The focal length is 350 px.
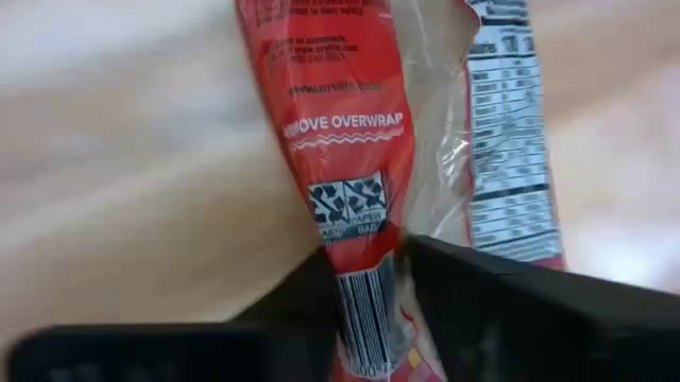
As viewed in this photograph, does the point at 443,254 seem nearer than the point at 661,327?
No

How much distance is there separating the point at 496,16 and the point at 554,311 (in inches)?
4.23

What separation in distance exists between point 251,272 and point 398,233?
4.7 cm

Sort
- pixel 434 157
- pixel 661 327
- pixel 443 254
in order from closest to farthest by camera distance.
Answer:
1. pixel 661 327
2. pixel 443 254
3. pixel 434 157

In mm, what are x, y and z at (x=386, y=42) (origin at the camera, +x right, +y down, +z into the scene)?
(12, -43, 98)

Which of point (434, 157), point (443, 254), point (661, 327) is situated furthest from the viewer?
point (434, 157)

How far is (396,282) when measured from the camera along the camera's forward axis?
0.09 metres

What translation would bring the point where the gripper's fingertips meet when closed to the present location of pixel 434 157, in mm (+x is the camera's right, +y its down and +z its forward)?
(19, -31, 1)

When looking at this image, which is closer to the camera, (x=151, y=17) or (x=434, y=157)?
(x=151, y=17)

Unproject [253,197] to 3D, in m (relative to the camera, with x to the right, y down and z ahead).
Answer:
(-0.027, 0.001, 0.102)

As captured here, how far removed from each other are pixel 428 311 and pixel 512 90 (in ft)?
0.27

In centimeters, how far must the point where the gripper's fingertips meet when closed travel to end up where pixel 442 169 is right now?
3.5

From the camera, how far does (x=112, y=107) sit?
9.0 cm

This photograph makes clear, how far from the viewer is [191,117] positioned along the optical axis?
0.10 metres

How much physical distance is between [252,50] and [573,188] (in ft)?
0.42

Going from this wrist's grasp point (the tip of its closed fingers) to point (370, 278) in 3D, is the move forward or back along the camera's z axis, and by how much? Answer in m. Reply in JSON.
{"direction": "back", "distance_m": 0.023}

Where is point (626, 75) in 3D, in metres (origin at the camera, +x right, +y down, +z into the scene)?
(0.113, -0.047, 0.135)

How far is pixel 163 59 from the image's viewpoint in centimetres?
9.2

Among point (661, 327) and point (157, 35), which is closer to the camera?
point (661, 327)

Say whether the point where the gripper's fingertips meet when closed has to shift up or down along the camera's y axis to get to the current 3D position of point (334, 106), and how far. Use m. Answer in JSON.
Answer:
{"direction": "up", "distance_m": 0.042}

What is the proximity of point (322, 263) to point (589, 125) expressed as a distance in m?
0.12

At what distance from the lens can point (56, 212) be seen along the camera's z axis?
89 millimetres

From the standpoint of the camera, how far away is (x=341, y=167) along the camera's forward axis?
0.290ft

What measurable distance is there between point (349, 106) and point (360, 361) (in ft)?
0.22

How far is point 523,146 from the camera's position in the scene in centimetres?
12.2

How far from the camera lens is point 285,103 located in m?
0.09

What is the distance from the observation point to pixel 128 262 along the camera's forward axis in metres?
0.10
